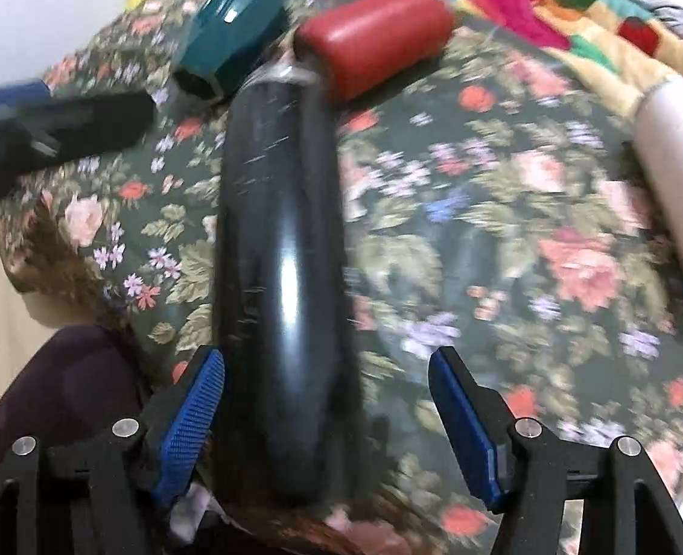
[request] Compute the depth of the spot at pixel x=596, y=169 in camera coordinates. Answer in cm. Format: JSON
[reply] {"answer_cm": 20.7}
[request] Which of the spot at pixel x=553, y=386 and the spot at pixel x=364, y=134 is the camera farther from? Format: JSON
[reply] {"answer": "spot at pixel x=364, y=134"}
[request] Assess if the spot at pixel x=175, y=60 is at a larger distance from the camera than the spot at pixel x=260, y=447. Format: JSON
[reply] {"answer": true}
[request] In the actual world, the spot at pixel x=175, y=60 is how far from the spot at pixel x=553, y=386? Answer in cm. Format: JSON
[reply] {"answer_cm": 30.6}
[request] Which sits closer to the camera, the spot at pixel x=193, y=297 or the spot at pixel x=69, y=207, in this frame? Format: JSON
[reply] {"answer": "spot at pixel x=193, y=297"}
[request] Can you estimate how far the spot at pixel x=260, y=447 is from the spot at pixel x=69, y=207? Answer in cm. Format: JSON
[reply] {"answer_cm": 23.6}
